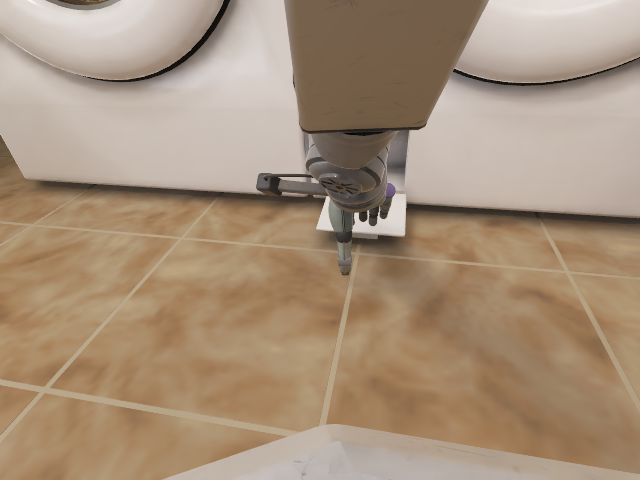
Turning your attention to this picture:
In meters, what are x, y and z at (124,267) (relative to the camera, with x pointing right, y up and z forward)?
(-0.324, -0.046, 0.642)

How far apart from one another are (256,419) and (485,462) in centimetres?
29.9

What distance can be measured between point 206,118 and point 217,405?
0.517 m

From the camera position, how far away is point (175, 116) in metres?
0.734

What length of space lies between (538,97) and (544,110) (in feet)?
0.078

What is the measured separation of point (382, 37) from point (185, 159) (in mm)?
706

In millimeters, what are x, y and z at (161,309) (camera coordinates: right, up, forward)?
(-227, -100, 555)

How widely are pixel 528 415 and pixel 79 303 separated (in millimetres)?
603

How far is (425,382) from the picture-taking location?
440 millimetres

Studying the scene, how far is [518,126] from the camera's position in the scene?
0.626 meters

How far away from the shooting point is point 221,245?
688mm

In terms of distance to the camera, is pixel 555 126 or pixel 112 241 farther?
pixel 112 241

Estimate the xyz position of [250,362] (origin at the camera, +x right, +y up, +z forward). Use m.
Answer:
(-0.085, -0.149, 0.471)

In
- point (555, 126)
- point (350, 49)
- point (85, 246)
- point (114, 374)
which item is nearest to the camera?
point (350, 49)

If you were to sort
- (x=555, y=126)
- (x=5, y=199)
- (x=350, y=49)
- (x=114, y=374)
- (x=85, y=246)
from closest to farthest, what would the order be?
(x=350, y=49), (x=114, y=374), (x=555, y=126), (x=85, y=246), (x=5, y=199)

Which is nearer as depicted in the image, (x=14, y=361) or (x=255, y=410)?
(x=255, y=410)

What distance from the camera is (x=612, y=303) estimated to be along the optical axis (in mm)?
536

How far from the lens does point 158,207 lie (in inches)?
32.16

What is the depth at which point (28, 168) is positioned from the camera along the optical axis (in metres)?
0.886

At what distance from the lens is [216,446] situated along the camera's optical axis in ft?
1.266

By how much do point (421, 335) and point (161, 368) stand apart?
0.325 m

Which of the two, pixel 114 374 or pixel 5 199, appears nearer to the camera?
pixel 114 374

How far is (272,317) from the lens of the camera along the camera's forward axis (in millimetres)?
534
